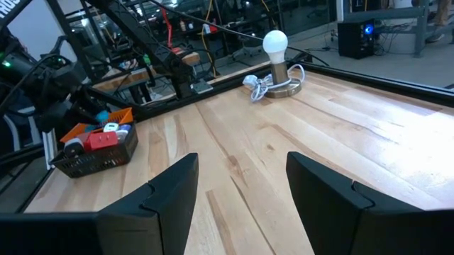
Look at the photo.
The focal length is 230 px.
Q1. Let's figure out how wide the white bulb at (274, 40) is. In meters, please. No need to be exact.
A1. Approximately 0.06 meters

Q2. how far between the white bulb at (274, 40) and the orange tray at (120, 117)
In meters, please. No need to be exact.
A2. Approximately 0.45 meters

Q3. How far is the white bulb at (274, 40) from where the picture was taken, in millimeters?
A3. Approximately 573 millimeters

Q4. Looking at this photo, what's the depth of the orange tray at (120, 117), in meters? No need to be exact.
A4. Approximately 0.62 meters

